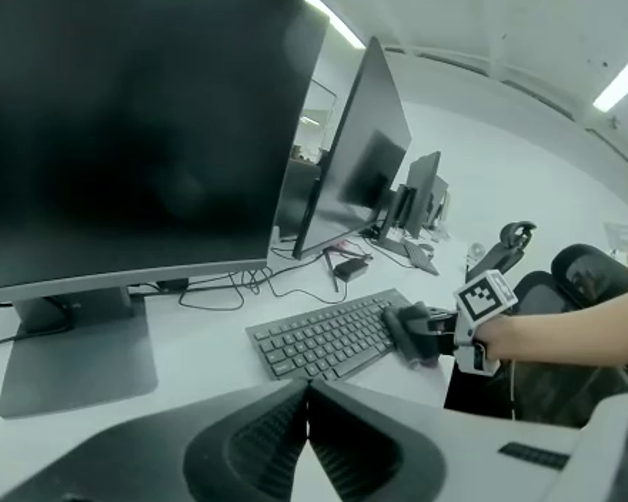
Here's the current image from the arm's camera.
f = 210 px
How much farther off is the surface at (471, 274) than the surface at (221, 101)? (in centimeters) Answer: 87cm.
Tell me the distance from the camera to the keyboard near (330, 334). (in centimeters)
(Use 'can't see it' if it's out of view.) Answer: 34cm.
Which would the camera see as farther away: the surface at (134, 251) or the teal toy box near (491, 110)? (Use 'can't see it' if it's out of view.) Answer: can't see it
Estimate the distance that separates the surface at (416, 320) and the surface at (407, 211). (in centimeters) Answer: 69cm.
